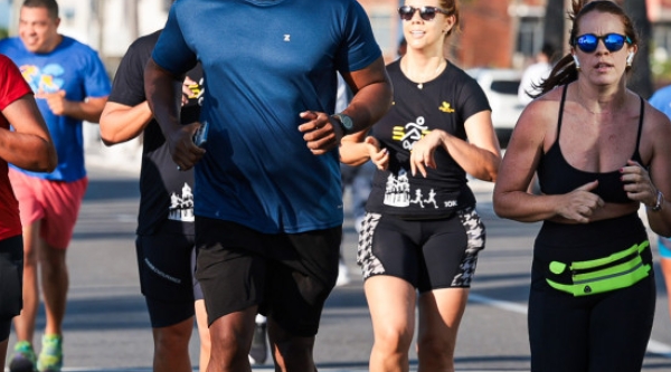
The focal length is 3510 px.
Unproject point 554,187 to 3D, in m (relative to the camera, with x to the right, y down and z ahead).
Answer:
(0.73, 0.00, 11.73)

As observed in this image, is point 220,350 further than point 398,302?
No

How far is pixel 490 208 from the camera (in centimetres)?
4952

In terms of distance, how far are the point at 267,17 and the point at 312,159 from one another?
0.51 meters

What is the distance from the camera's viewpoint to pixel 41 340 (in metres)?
23.6

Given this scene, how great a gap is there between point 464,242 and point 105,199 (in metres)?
38.7

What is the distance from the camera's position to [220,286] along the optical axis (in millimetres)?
11975

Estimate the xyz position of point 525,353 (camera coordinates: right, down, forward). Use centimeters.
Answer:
(124, 109, 2292)

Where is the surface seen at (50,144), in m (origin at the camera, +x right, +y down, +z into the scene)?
(-0.97, -0.14, 11.98)

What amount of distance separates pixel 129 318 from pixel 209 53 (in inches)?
551

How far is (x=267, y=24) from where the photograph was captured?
11.8 meters

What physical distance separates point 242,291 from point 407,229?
2708 mm

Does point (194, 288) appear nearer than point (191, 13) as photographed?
No

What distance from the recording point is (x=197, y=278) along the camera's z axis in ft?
39.8

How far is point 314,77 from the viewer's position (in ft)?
39.2

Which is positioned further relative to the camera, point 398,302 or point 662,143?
point 398,302

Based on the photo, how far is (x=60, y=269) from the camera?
2013cm

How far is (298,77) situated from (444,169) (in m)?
2.91

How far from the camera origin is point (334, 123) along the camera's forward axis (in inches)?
454

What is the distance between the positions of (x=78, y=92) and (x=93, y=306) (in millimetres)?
7917

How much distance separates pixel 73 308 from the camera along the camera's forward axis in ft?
88.3
